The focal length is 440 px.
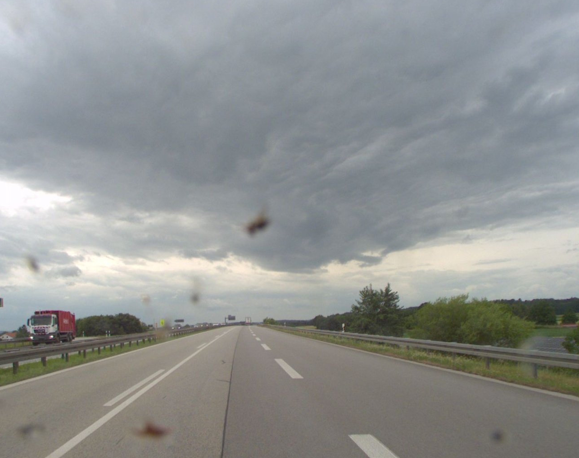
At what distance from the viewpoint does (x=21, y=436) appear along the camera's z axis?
4917 mm

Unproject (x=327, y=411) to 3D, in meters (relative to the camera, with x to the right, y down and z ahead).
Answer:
(0.63, 2.90, 6.82)

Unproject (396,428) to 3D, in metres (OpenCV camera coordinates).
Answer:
(1.49, 2.71, 5.90)

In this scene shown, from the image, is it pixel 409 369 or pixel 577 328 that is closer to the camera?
pixel 409 369

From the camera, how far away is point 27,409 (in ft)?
21.6

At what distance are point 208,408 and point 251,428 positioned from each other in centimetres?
148

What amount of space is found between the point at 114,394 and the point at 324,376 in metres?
5.60

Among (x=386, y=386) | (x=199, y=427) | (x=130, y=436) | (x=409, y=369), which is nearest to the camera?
(x=130, y=436)

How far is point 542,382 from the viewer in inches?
384

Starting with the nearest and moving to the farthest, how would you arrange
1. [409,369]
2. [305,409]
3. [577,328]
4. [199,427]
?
[199,427]
[305,409]
[409,369]
[577,328]

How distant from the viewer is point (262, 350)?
20.8 metres

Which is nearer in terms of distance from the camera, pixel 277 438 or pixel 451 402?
pixel 277 438

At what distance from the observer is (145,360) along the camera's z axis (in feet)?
51.2

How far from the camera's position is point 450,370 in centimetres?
1278

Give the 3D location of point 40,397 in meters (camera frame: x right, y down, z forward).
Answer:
(-4.88, 3.19, 7.56)

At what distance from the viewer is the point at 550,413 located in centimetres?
696

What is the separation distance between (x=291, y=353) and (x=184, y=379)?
376 inches

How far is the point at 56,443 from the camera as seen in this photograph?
4.70 meters

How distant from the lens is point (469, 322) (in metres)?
23.9

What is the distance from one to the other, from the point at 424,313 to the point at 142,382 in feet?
65.3

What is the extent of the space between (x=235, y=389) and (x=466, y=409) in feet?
14.8

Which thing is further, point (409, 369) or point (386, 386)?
point (409, 369)

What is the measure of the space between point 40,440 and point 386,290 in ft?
135
